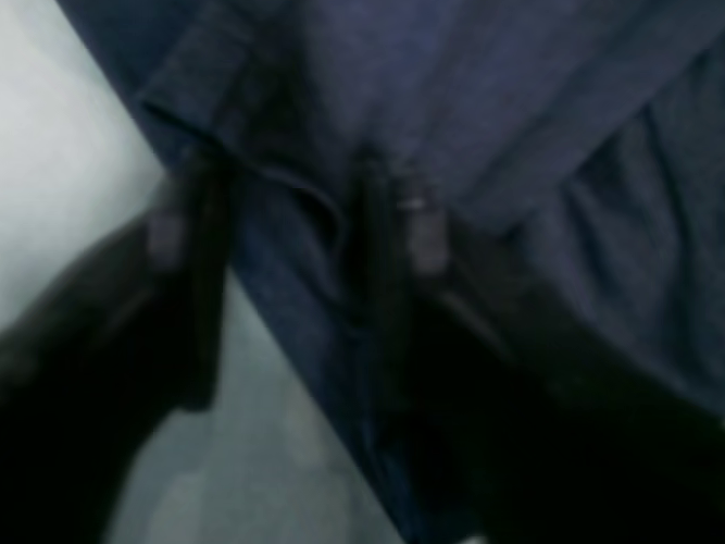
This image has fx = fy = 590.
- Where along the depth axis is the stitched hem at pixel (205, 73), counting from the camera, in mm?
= 109
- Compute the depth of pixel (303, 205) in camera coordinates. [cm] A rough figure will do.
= 12
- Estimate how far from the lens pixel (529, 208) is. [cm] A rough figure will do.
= 12
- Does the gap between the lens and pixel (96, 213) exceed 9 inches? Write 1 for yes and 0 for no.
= 0
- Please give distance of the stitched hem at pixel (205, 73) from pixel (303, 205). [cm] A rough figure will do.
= 3
